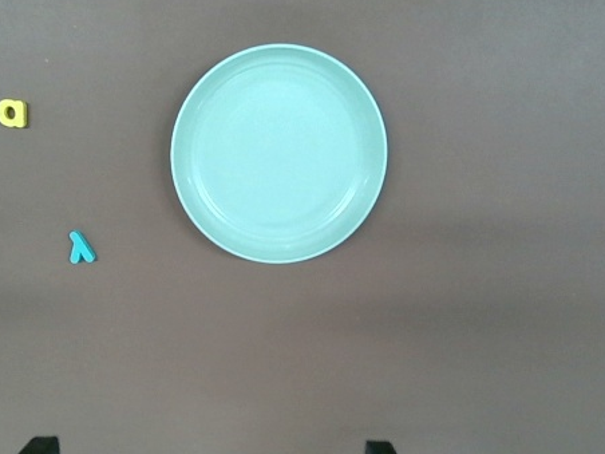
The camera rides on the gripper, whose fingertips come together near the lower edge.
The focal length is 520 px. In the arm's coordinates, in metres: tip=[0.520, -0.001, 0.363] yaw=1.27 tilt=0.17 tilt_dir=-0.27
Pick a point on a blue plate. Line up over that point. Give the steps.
Blue plate: pixel (279, 147)
Going straight down, the gripper lands at: (233, 221)
Error right in the image ≈ 0.044 m
Error up in the image ≈ 0.069 m
Image right, in the arm's axes = (cos(yaw), sin(yaw)) = (cos(1.27), sin(1.27)) = (0.296, 0.955)
Image up, in the arm's axes = (-sin(yaw), cos(yaw)) = (-0.955, 0.296)
Move = error right × image right + error up × image up = 0.044 × (0.296, 0.955) + 0.069 × (-0.955, 0.296) = (-0.053, 0.062) m
Target = tip + move = (0.520, -0.001) + (-0.053, 0.062) = (0.467, 0.061) m
Distance to move = √((-0.053)² + 0.062²) = 0.082 m
Lined up before moving (within 0.02 m)? 0.082 ≥ 0.02, so no
